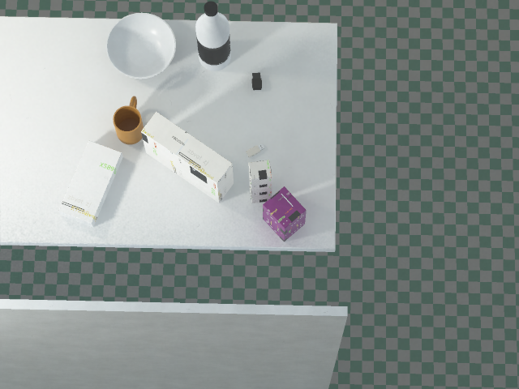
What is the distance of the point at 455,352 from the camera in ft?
14.397

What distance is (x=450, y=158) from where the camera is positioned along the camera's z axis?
14.893ft

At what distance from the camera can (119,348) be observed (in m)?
3.638

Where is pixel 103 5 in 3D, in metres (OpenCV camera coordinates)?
(-0.458, -0.556, 4.668)

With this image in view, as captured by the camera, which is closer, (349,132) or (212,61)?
(212,61)

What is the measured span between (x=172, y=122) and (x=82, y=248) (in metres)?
1.018

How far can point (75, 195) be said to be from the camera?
3.637 meters

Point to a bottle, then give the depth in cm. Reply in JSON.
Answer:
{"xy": [213, 38], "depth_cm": 356.8}

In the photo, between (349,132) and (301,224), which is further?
(349,132)

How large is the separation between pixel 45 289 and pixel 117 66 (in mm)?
946

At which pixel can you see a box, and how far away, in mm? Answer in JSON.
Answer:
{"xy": [284, 214], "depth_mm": 3534}

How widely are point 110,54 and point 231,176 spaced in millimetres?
422

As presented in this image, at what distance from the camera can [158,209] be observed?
3667mm

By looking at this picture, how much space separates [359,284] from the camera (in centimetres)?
444.1

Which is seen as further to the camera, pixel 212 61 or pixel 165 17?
pixel 165 17

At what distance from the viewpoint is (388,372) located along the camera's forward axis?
14.350ft

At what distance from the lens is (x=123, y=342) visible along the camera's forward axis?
3.557 m

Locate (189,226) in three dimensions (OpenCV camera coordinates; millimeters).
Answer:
(-161, 74, 3655)

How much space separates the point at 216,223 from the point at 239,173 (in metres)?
0.130
